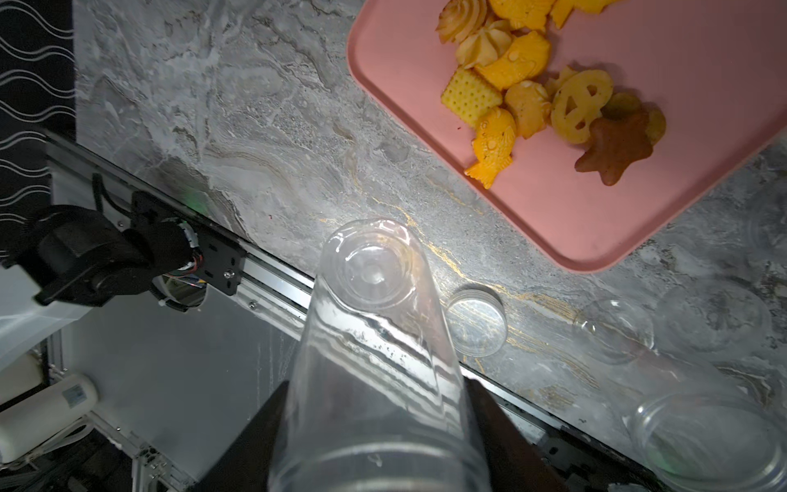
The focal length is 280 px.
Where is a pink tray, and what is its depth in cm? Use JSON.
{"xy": [698, 55], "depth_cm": 19.9}
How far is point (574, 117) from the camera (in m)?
0.212
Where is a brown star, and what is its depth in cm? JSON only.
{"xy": [621, 146], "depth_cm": 19.7}
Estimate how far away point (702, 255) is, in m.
0.225
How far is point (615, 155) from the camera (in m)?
0.200
